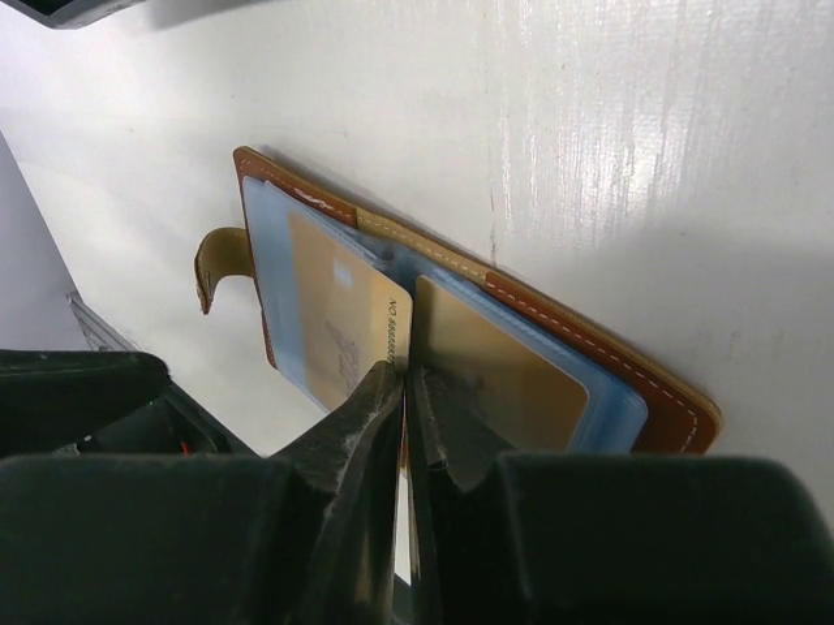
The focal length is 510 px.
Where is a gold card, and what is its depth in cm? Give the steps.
Position in the image: (525, 397)
Edge pixels: (413, 321), (573, 432)
Apparent size = √((573 - 413)² + (432 - 321)²) = 195 px
True size ≈ 5.2 cm
Depth = focal length · true size / apparent size = 510 · 5.2 / 195 = 13.6 cm
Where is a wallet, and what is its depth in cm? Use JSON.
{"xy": [360, 289], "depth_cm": 14.9}
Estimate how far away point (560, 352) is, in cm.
11.3
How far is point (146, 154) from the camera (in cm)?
24.9
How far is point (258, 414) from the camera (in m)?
0.30
